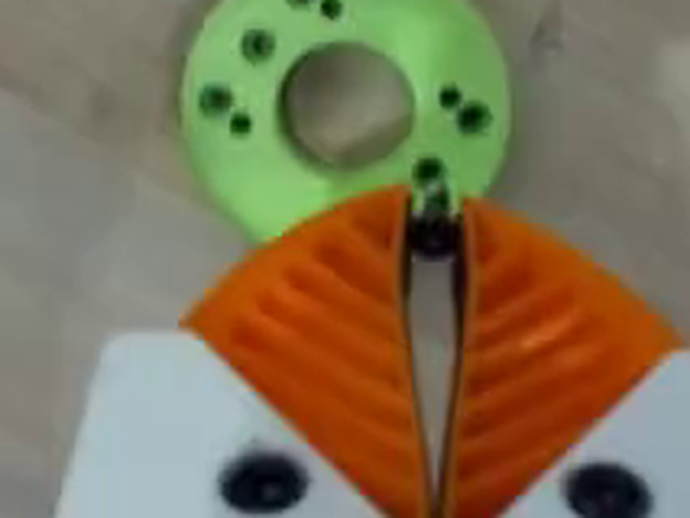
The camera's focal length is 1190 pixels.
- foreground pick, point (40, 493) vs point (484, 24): Point (484, 24)
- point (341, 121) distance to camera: 334mm
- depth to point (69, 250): 348mm
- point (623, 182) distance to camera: 339mm
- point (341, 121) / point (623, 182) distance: 83mm
